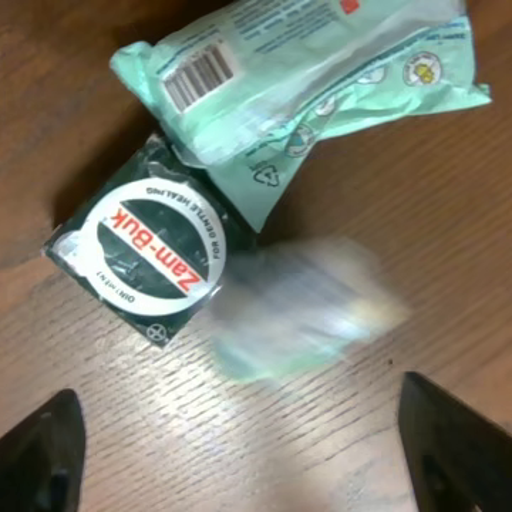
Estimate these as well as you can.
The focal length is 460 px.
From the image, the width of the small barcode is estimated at 1.2 cm.
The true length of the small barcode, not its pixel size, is 2.3 cm.
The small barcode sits 15.4 cm from the camera.
